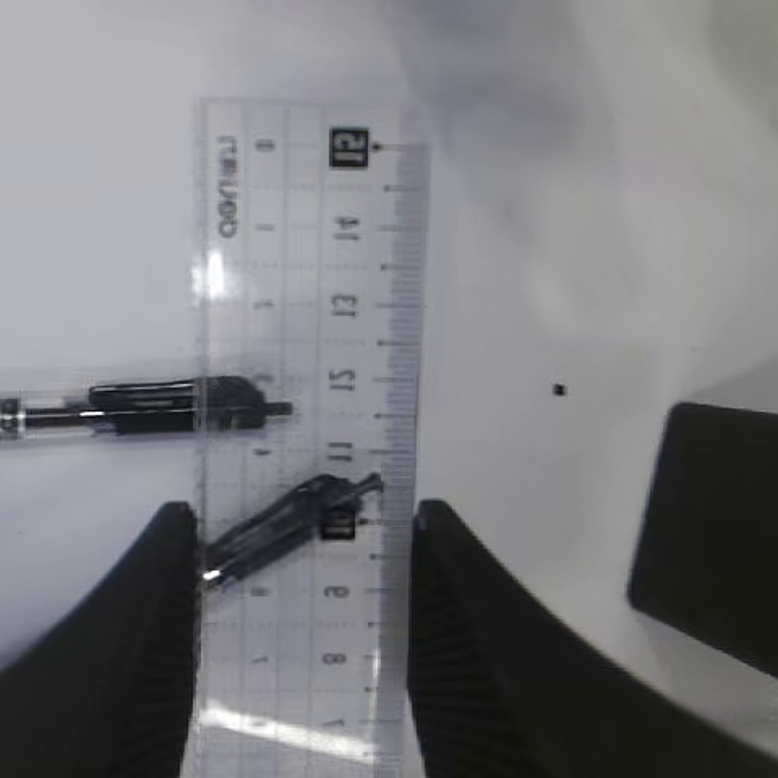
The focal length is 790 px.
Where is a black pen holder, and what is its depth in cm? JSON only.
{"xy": [731, 537], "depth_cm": 24.4}
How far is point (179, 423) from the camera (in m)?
0.22
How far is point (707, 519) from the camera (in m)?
0.25
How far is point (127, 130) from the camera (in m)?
0.23
